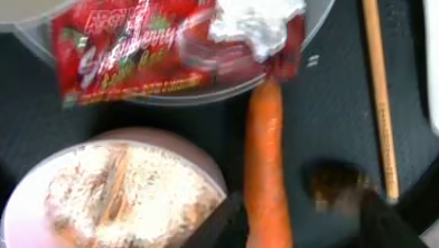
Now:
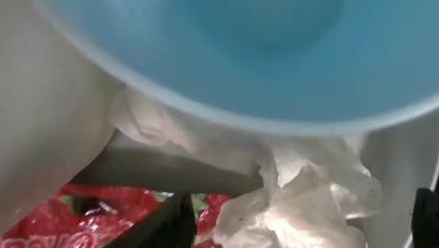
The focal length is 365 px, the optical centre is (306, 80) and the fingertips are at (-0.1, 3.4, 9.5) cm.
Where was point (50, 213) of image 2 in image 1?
out of view
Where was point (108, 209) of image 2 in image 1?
out of view
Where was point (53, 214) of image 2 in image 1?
out of view
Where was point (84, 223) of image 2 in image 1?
[141, 1]
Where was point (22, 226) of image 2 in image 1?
[106, 3]
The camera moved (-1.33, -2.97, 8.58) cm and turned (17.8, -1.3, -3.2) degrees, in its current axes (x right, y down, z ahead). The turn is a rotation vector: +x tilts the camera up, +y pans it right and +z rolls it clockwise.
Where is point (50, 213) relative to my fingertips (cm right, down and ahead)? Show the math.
Match in image 1: out of view, so can't triangulate
Depth by eye ≈ 10.9 cm
Right of the camera = (x - centre x) · depth / focal length = (50 - 306) · 10.9 / 365 = -7.6 cm
Down from the camera = (y - centre y) · depth / focal length = (213 - 80) · 10.9 / 365 = 4.0 cm
Offset = (right, down, depth) - fingertips = (-7.6, 4.0, 10.9) - (-0.1, 3.4, 9.5) = (-7.5, 0.6, 1.4) cm
Between the fingers? no
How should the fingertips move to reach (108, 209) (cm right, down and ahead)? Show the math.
Match in image 1: out of view, so can't triangulate
Depth by eye ≈ 11.3 cm
Right of the camera = (x - centre x) · depth / focal length = (108 - 306) · 11.3 / 365 = -6.1 cm
Down from the camera = (y - centre y) · depth / focal length = (209 - 80) · 11.3 / 365 = 4.0 cm
Offset = (right, down, depth) - fingertips = (-6.1, 4.0, 11.3) - (-0.1, 3.4, 9.5) = (-6.0, 0.6, 1.8) cm
Between the fingers? no
